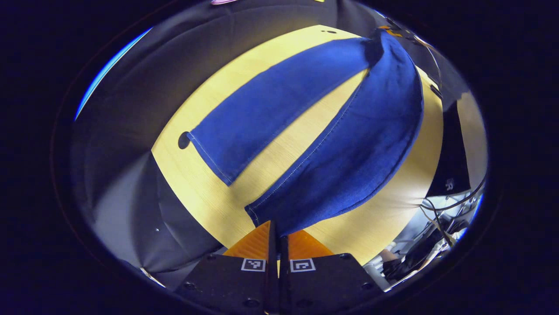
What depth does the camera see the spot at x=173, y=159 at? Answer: 33.4 centimeters
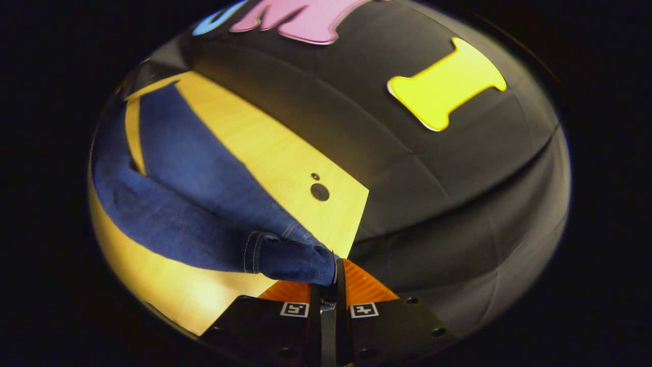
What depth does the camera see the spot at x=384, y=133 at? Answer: 38.2 centimeters
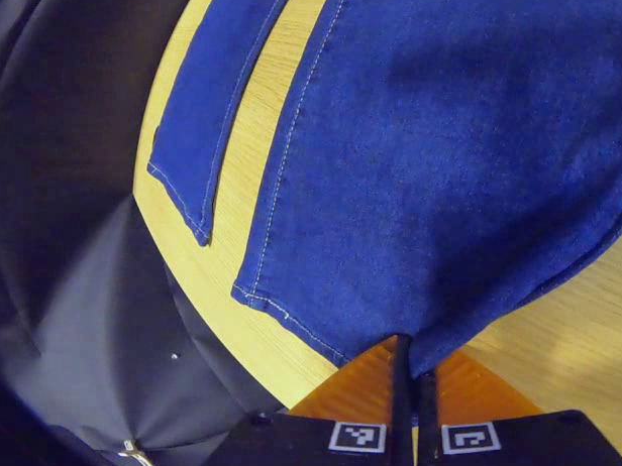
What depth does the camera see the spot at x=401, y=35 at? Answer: 12.7 centimeters
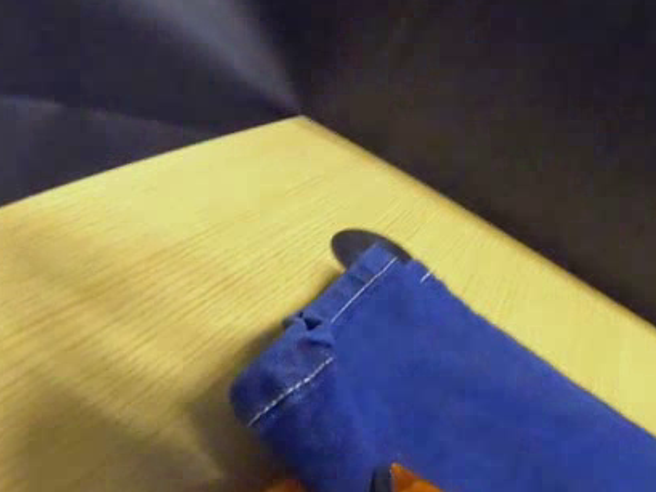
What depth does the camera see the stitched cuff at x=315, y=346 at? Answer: 18.5 centimeters
